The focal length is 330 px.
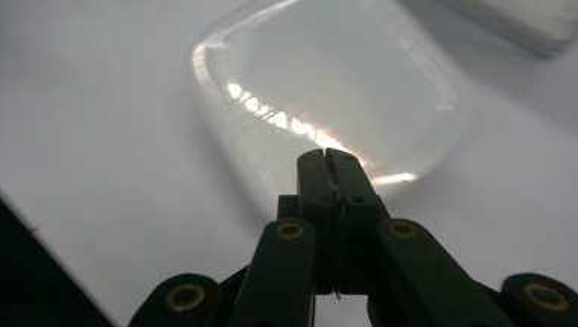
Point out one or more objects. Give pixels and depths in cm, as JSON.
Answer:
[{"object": "container", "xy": [332, 82], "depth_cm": 22.2}]

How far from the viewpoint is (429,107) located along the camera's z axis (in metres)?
0.213

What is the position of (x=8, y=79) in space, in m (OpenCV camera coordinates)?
(-0.219, -0.066, 0.260)

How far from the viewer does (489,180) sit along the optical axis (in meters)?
0.199

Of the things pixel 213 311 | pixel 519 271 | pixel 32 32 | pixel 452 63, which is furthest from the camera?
pixel 32 32

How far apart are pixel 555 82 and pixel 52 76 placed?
361 millimetres

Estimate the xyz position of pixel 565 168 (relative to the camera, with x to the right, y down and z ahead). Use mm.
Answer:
(167, 3, 195)

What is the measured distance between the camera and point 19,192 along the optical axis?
235mm

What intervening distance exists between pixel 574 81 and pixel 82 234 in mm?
338

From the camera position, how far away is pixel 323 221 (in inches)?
3.20

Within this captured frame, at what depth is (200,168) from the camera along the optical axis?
22.4 cm

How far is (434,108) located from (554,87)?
3.10 inches

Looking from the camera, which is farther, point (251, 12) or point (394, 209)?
point (251, 12)

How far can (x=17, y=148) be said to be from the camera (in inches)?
9.61

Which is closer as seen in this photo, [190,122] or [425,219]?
[425,219]

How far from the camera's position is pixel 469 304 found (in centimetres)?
5.2

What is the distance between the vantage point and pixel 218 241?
0.211 meters

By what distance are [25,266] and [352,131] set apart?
279 millimetres
